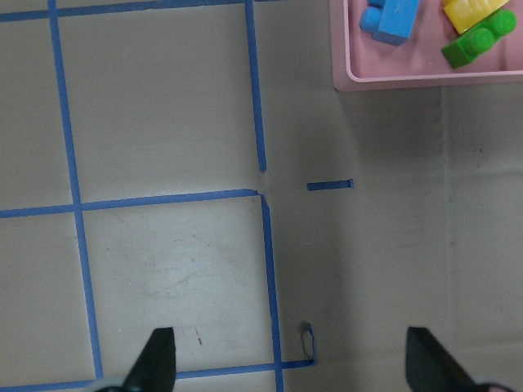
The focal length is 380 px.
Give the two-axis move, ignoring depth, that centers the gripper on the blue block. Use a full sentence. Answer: You point straight at the blue block after moving 134 mm right and 234 mm up.
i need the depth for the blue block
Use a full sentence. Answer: The camera sees the blue block at a depth of 449 mm.
